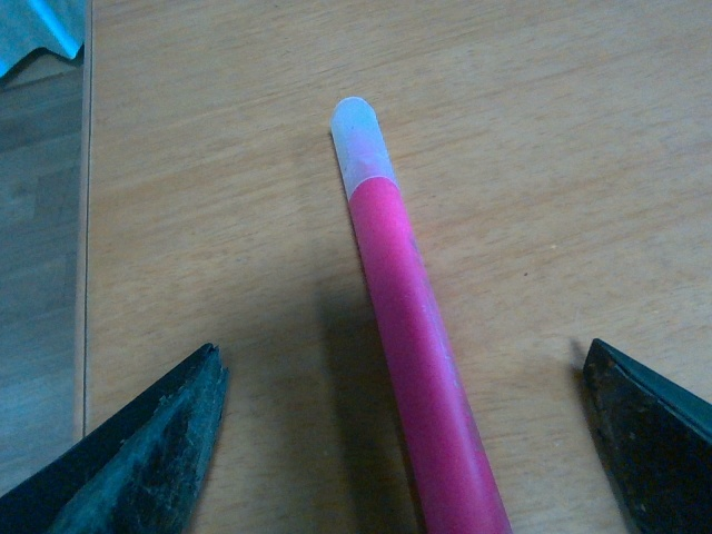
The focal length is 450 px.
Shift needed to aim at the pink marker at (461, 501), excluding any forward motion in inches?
0.4 in right and 0.4 in down should do it.
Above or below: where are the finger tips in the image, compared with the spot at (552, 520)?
In the image, the finger tips are above the spot at (552, 520).
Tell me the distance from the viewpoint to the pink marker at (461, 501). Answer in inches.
3.3 in.
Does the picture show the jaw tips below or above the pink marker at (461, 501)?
The jaw tips appear above the pink marker at (461, 501) in the picture.
